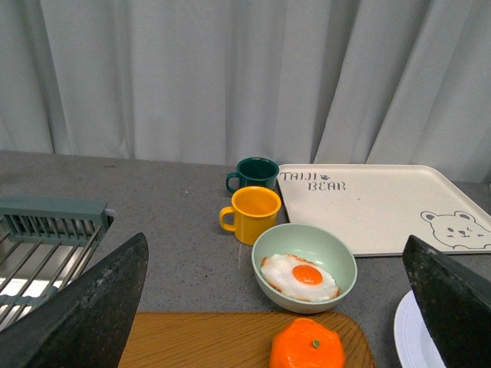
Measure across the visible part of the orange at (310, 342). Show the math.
Physical size ≈ 6.5 cm
Endpoints: (272, 342), (341, 342)
Size in the image = 341 - 272 = 69 px
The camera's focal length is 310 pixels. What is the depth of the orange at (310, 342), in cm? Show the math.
Depth = focal length · physical size / size in the image = 310 · 6.5 / 69 = 29.2 cm
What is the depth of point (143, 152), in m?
0.694
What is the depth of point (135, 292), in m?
0.089
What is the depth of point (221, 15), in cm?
52.3
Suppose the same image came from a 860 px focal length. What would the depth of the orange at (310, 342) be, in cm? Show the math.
Depth = focal length · physical size / size in the image = 860 · 6.5 / 69 = 81.0 cm
